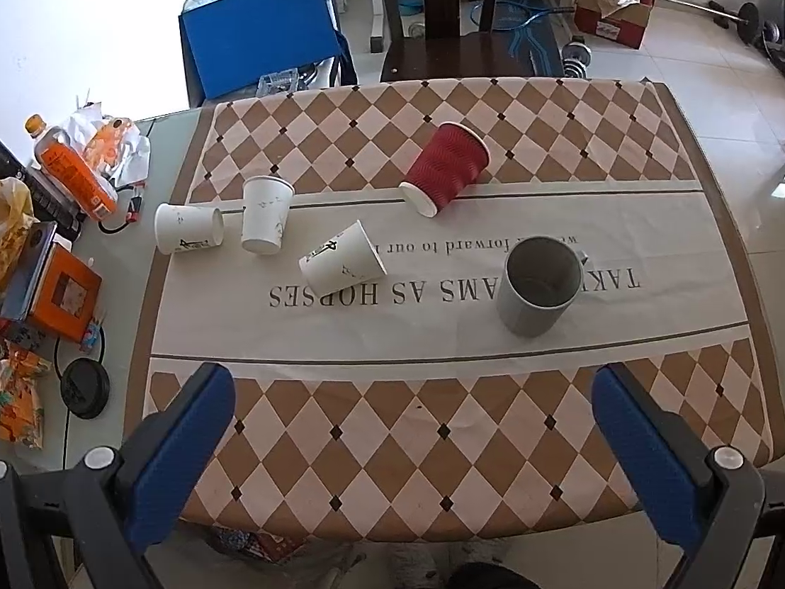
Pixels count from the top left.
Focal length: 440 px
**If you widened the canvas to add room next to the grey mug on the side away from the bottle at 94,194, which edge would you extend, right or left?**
right

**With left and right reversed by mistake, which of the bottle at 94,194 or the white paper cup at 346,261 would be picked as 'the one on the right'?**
the bottle

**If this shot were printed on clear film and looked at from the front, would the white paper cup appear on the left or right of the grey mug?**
left

